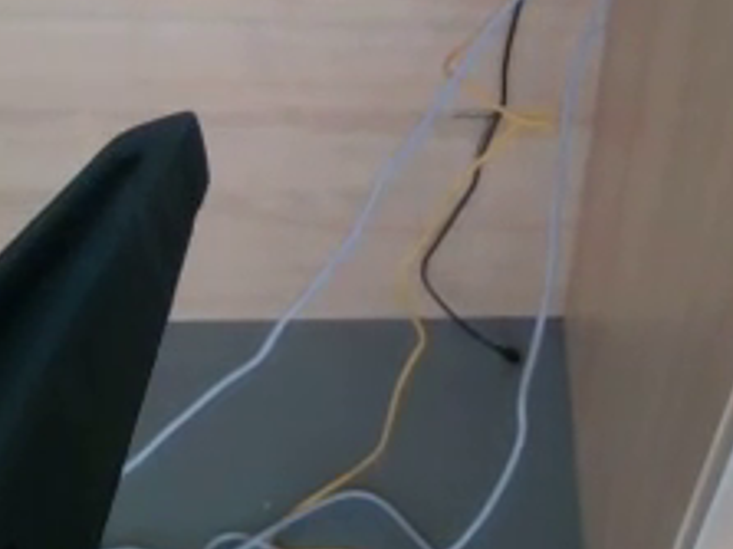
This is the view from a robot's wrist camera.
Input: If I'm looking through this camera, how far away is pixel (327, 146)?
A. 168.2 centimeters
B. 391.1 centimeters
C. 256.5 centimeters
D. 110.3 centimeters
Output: D
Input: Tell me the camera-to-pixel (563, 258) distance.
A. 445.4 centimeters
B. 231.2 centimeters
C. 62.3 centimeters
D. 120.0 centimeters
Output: D
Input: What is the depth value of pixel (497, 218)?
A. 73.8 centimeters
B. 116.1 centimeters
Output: B
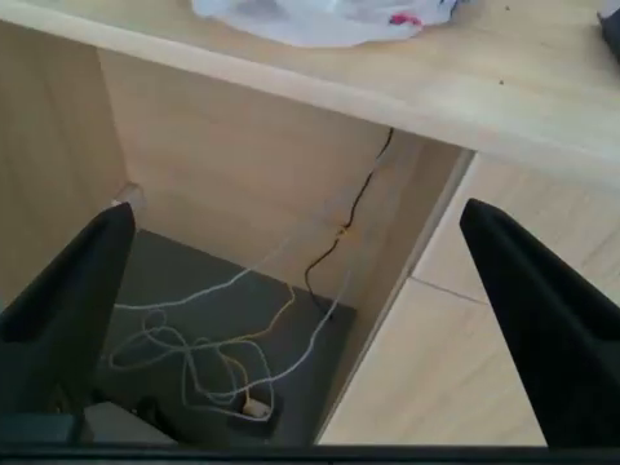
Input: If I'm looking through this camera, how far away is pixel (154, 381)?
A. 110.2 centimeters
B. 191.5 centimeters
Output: A
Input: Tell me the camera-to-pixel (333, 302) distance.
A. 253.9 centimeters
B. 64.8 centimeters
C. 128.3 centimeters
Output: C
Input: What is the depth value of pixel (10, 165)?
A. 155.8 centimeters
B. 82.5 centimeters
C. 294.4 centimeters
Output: B
